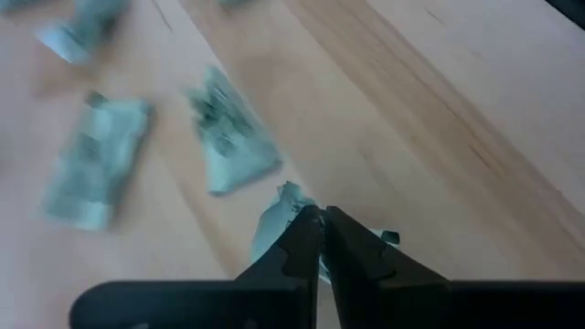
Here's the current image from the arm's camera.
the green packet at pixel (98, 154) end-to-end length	0.059 meters.
